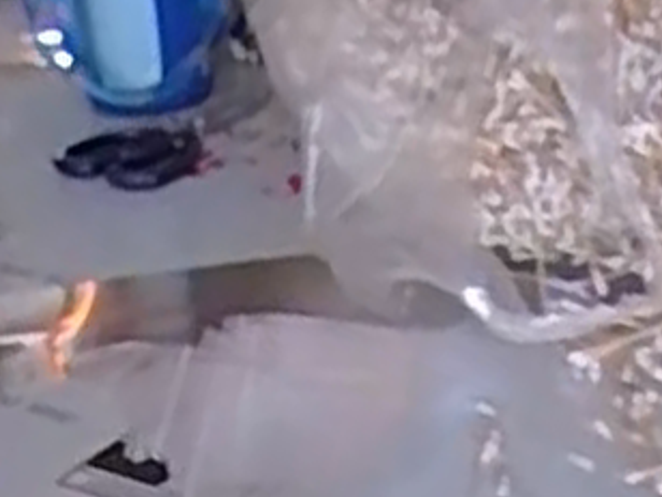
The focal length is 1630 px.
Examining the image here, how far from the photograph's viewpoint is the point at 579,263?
88.1cm

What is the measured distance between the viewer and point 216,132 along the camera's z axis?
3.796ft

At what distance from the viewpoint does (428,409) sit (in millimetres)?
770

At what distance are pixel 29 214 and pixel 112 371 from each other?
10.85 inches

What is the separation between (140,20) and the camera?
117.5 cm

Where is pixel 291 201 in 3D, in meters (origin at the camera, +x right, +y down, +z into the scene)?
(-0.024, -0.029, 1.022)

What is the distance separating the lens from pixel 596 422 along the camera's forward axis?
733 millimetres

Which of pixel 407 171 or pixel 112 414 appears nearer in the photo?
pixel 112 414

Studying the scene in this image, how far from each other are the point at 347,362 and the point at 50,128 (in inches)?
18.82

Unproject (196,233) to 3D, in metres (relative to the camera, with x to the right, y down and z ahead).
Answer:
(-0.085, -0.009, 1.053)

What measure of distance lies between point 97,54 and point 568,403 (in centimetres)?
55.7

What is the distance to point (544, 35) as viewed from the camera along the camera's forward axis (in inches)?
31.81

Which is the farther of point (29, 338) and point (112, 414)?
point (29, 338)

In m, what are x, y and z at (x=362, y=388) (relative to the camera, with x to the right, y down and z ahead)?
(0.015, 0.067, 0.788)

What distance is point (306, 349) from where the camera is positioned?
81.2cm

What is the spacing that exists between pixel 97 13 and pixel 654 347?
541 mm

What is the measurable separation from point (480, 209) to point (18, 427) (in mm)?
264

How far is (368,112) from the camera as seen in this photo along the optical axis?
2.983 ft

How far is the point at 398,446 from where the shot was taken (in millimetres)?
749

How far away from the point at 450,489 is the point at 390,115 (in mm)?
260

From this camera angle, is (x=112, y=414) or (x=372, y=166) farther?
(x=372, y=166)
